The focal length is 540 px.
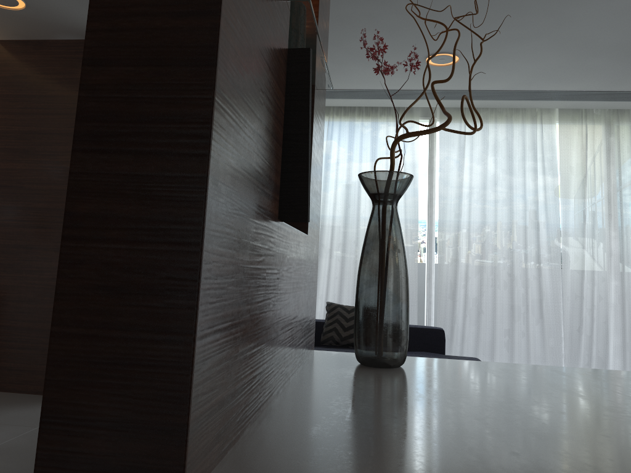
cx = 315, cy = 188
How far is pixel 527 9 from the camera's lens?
3310 mm

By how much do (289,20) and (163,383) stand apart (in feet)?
1.67

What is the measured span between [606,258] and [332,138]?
2.77 meters

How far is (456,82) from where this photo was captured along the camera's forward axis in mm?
4612

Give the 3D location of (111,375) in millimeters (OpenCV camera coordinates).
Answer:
(-143, 131, 380)

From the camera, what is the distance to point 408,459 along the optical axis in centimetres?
47

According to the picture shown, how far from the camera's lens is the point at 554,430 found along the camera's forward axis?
23.1 inches

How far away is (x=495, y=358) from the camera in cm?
493

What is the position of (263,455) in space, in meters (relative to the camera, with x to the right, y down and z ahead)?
(-0.04, 0.23, 0.47)

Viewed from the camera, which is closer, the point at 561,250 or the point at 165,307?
the point at 165,307

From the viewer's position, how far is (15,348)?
148 inches

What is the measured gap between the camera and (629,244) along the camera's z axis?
16.4 feet

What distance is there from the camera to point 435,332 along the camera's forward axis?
446 centimetres

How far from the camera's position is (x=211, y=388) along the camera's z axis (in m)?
0.42

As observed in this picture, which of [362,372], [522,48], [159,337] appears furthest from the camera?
[522,48]

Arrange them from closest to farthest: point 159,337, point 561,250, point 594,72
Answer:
point 159,337
point 594,72
point 561,250

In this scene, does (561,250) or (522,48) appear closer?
(522,48)

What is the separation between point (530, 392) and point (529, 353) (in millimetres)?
4570

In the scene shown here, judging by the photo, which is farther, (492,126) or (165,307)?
(492,126)

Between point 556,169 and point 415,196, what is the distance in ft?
4.38

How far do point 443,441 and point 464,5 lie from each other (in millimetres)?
3177

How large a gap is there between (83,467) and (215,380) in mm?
105

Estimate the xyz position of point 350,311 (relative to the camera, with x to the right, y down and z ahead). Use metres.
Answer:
(0.29, 1.02, 4.51)
